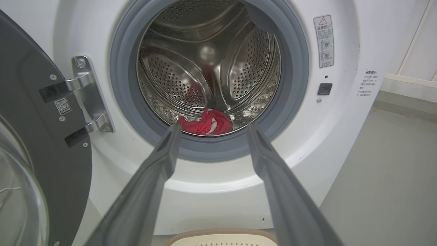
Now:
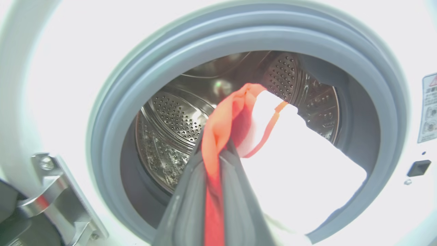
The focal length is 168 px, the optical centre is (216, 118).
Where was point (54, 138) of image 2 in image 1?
[87, 47]
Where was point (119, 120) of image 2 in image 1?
[131, 36]
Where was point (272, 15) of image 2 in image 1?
out of view
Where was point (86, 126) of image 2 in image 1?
[110, 39]
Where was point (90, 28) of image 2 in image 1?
out of view
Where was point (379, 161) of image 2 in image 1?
[295, 80]
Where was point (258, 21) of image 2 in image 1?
out of view
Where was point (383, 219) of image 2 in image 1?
[306, 132]
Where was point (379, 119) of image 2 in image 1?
[290, 48]
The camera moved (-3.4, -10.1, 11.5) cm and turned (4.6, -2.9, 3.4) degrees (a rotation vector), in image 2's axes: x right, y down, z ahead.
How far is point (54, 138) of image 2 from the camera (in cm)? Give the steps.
In image 1: (87, 47)
Lens distortion: too large to triangulate
Estimated depth ≈ 16.7 cm
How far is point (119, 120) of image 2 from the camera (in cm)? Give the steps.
In image 1: (131, 36)
Lens distortion: small
Corrected for the turn = (131, 36) rotated by (-4.6, 2.9, -3.4) degrees = (140, 58)
Parallax in y = 58 − 120 = -62 px
Pixels from centre = 58 − 118 = -60 px
Depth = (focal length × move down − pixels from centre × move ahead) / parallax = (168 × (-10.1) − (-60) × 11.5) / (-62) = (-1696.8 − (-690)) / (-62) = -1006.8 / (-62) = 16.2 cm
